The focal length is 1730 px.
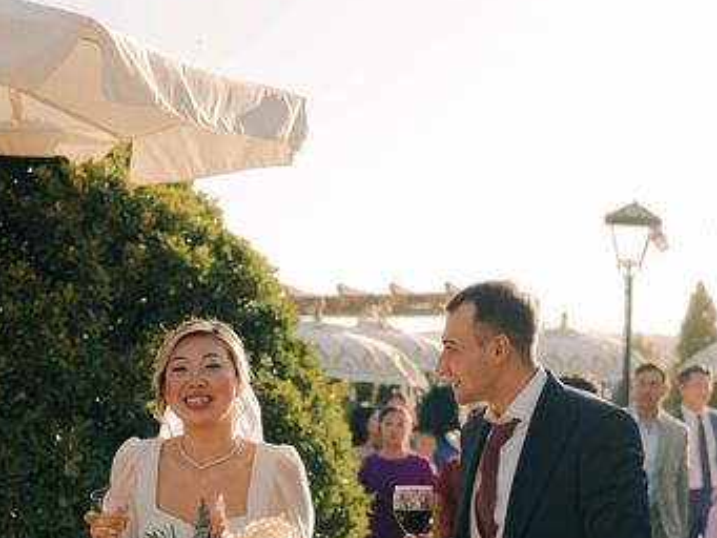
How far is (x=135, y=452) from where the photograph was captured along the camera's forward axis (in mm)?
5958

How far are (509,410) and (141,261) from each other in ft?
12.3

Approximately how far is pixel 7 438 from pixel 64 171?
4.71 feet

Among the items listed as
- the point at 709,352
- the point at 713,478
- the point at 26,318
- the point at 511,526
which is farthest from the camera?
the point at 709,352

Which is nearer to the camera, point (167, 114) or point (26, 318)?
point (167, 114)

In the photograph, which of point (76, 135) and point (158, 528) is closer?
point (158, 528)

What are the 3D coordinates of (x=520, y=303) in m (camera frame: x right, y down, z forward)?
(0.48, 0.10, 5.09)

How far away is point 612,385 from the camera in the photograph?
3831cm

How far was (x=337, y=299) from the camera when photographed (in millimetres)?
42864

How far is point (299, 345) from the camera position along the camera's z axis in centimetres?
895

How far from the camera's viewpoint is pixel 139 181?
8.07 m

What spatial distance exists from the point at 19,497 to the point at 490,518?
3.37 meters

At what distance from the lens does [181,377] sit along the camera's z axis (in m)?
5.82

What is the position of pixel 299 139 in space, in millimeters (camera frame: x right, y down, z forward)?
(-256, -562, 7505)

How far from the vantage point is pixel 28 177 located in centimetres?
854

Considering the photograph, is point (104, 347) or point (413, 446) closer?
point (104, 347)

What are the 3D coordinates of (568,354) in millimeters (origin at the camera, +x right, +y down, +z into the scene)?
(4188, 1695, 34506)

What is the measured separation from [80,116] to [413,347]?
1142 inches

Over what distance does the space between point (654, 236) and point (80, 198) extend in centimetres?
1164

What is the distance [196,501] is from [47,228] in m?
2.87

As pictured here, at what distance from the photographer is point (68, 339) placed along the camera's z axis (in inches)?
315

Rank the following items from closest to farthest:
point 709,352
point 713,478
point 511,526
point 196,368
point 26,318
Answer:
point 511,526
point 196,368
point 26,318
point 713,478
point 709,352

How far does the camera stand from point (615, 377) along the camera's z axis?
36589mm
